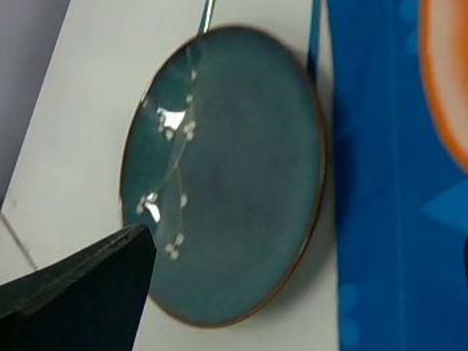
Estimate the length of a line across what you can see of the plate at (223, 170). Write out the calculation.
True size ≈ 20.8 cm
Edges: (195, 325), (249, 28)
Apparent size = √((249 − 195)² + (325 − 28)²) = 302 px
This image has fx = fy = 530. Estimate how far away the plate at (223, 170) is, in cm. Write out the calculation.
Distance from the camera = focal length × true size ÷ apparent size = 530 × 20.8 ÷ 302 = 36.5 cm
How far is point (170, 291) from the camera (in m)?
0.387
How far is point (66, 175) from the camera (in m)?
0.561
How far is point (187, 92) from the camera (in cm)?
41.6
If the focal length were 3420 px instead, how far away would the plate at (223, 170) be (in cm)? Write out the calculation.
Distance from the camera = focal length × true size ÷ apparent size = 3420 × 20.8 ÷ 302 = 235.5 cm
